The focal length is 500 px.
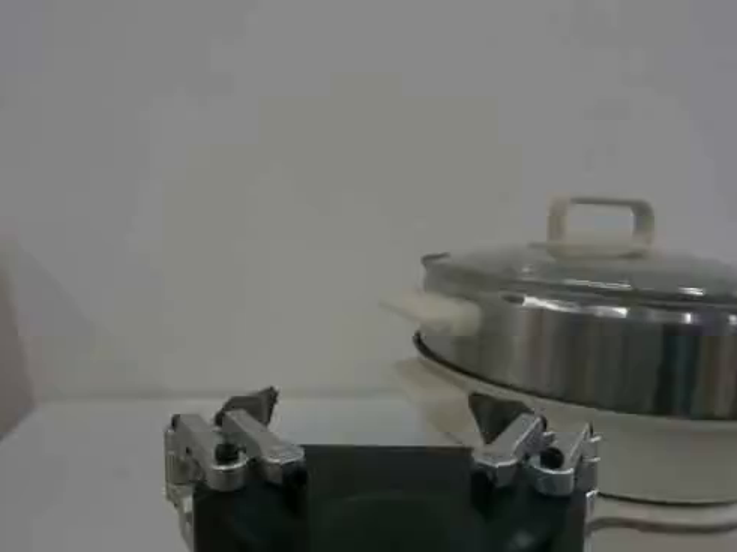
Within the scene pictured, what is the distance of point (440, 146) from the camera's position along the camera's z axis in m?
0.663

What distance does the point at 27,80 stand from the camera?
0.563 meters

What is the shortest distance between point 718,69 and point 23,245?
0.965 meters

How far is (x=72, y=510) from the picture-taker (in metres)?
0.401

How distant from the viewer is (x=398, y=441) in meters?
0.564

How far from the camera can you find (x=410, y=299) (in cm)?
36.4

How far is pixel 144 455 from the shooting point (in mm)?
499

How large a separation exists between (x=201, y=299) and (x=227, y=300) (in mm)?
33

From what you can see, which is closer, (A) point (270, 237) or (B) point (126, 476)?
(B) point (126, 476)

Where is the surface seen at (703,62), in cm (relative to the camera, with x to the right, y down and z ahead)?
(47.2, -30.2, 71.2)

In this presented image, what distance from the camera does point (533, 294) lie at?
0.994ft

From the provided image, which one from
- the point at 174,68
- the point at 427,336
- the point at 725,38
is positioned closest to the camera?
the point at 427,336

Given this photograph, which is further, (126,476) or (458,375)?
(126,476)

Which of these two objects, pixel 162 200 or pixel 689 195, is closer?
pixel 162 200

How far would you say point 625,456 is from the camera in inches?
11.88

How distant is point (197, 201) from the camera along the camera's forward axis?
24.41 inches

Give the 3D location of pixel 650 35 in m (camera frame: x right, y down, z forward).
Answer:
(0.388, -0.331, 0.691)

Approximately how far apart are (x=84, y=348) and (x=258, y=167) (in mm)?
326

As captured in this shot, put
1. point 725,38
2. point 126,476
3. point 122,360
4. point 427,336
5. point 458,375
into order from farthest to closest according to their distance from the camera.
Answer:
1. point 725,38
2. point 122,360
3. point 126,476
4. point 427,336
5. point 458,375

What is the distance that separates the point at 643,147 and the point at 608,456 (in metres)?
0.561

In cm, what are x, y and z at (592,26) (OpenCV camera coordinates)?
(30.1, -33.7, 67.5)

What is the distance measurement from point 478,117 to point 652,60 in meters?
0.265

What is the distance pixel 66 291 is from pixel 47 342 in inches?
2.85
